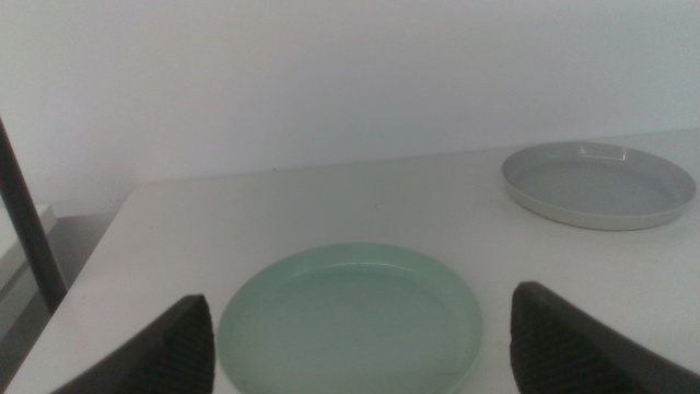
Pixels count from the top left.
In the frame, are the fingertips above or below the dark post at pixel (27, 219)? In the frame, the fingertips are below the dark post at pixel (27, 219).
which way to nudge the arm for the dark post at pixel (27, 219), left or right Left, as far as I can tell.
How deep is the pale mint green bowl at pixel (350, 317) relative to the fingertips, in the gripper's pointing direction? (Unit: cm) Approximately 21.7 cm.
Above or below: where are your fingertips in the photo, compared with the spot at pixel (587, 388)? The fingertips appear above the spot at pixel (587, 388) in the photo.
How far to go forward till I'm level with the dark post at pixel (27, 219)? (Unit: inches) Looks like 10.9 in.
